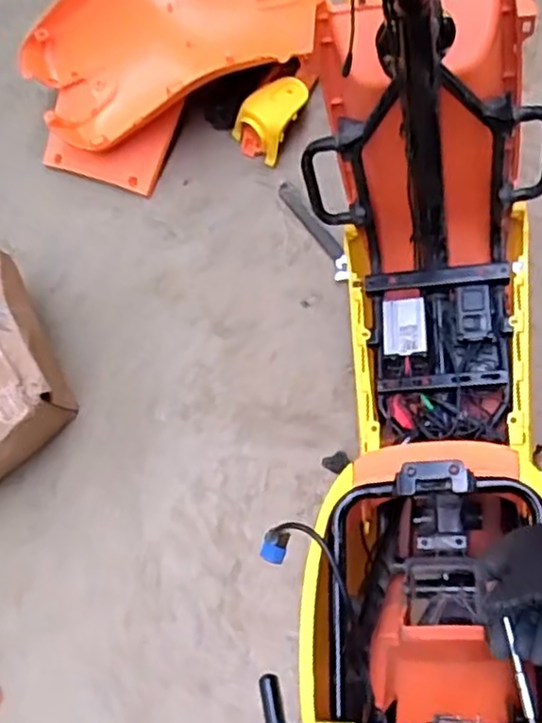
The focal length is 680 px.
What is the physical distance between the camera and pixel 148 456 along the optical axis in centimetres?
131.3

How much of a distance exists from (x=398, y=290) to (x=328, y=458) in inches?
13.40

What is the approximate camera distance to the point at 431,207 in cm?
104.6

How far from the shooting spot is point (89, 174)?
149.7cm

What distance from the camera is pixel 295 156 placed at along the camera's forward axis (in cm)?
147.4

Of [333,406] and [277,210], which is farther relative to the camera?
[277,210]

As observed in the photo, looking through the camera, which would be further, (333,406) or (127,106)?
(127,106)

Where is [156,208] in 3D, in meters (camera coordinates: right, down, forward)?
(-0.227, -0.305, 1.483)

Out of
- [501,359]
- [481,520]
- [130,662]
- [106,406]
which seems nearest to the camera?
[481,520]

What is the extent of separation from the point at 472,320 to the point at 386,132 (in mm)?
306

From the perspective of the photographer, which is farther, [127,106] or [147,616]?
[127,106]

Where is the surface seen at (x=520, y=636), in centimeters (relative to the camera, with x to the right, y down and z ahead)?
(19.3, 21.2, 48.6)

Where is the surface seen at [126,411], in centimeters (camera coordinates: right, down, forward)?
(-27.2, 10.0, 134.1)

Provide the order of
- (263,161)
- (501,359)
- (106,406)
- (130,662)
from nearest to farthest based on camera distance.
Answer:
(501,359)
(130,662)
(106,406)
(263,161)

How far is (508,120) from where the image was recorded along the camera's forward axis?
0.916 meters

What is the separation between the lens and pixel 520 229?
1112mm

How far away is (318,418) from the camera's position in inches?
50.22

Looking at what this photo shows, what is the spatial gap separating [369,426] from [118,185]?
79.4 cm

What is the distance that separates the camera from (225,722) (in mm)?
1090

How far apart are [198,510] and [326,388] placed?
1.087ft

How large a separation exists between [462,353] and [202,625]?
64.4 cm

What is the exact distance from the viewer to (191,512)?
49.43 inches

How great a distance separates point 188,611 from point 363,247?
69.6 cm
